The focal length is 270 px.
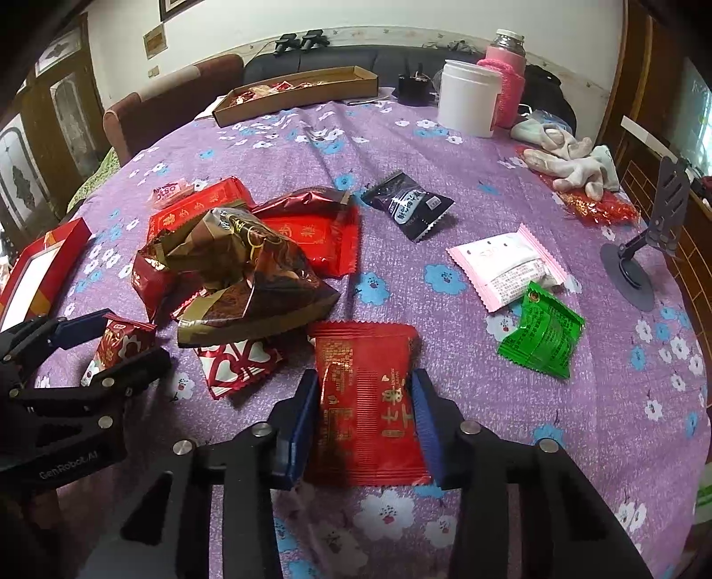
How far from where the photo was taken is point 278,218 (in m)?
0.174

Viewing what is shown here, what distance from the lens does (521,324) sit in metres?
0.132

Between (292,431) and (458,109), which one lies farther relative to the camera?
(458,109)

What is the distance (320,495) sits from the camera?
96mm

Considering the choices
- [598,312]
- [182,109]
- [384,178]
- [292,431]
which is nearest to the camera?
[292,431]

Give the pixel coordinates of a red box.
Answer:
(40,267)

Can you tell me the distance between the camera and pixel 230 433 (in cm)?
11.0

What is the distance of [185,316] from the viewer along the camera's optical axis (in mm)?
94

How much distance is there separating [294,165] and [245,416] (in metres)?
0.220

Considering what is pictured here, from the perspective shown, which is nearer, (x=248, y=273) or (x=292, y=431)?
(x=292, y=431)

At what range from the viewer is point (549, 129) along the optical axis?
255 mm

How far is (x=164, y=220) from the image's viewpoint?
0.182m

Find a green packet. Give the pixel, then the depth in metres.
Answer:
(542, 329), 0.117 metres

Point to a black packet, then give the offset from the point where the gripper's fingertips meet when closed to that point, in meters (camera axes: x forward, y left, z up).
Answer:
[410, 205], offset (0.049, -0.031, 0.106)

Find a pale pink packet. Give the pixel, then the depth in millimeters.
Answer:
(507, 263), 152 millimeters

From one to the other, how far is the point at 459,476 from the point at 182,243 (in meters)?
0.150

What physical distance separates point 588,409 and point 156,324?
272mm

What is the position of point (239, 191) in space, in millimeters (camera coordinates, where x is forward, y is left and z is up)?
(206, 107, 100)

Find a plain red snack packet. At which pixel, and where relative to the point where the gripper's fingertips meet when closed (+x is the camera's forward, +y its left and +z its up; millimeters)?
[365, 401], offset (-21, 0, -2)

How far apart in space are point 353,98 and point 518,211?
376 millimetres

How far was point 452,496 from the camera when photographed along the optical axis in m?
0.094

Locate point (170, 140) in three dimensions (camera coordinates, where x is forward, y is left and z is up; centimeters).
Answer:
(35.7, 37.2, 32.0)
